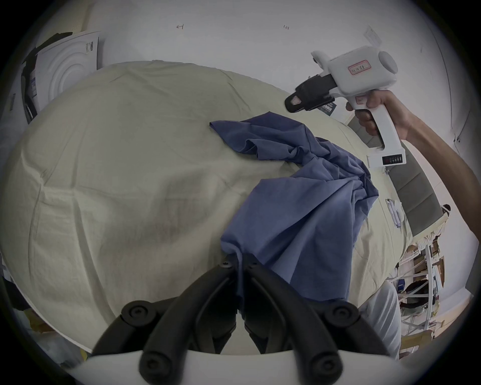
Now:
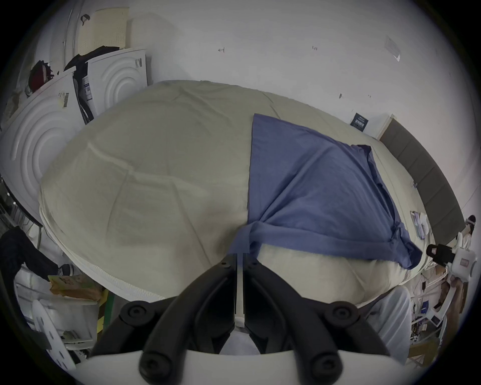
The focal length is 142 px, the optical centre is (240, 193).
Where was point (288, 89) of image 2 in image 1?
[251, 69]
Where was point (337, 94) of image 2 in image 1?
[305, 76]
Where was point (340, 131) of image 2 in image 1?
[309, 114]
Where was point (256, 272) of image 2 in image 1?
on the gripper
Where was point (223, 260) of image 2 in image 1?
on the gripper
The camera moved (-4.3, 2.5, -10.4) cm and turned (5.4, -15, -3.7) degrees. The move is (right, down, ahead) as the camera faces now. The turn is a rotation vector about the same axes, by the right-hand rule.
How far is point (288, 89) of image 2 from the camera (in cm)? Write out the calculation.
Match in image 1: (251, 69)
Lens distortion: too large to triangulate
Depth by eye ≈ 85.9 cm
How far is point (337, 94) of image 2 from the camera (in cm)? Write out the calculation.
Match in image 1: (305, 76)
Lens distortion: too large to triangulate
Depth by eye ≈ 78.6 cm
